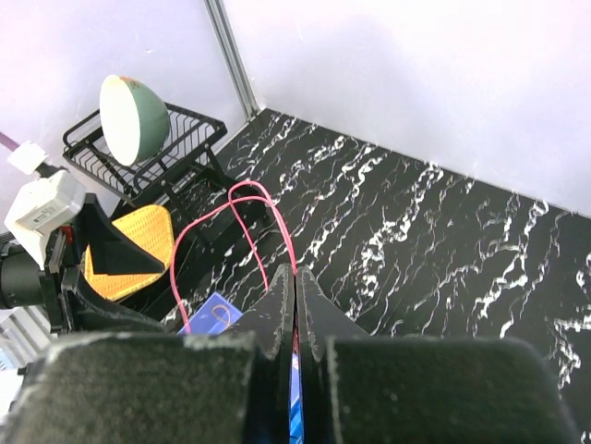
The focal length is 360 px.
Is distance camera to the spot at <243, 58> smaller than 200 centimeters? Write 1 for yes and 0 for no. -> 1
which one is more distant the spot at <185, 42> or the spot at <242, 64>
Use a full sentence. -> Out of the spot at <185, 42> and the spot at <242, 64>, the one further from the camera is the spot at <242, 64>.
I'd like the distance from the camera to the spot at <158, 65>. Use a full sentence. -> The distance from the camera to the spot at <158, 65> comes out to 78.9 centimeters.
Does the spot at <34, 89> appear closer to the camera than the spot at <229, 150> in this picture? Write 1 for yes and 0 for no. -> 1
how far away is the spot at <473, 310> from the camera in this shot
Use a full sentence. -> The z-distance from the camera to the spot at <473, 310> is 60.1 centimeters.
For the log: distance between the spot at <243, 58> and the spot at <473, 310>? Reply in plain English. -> Straight-line distance, the spot at <243, 58> to the spot at <473, 310>: 79.0 centimeters.
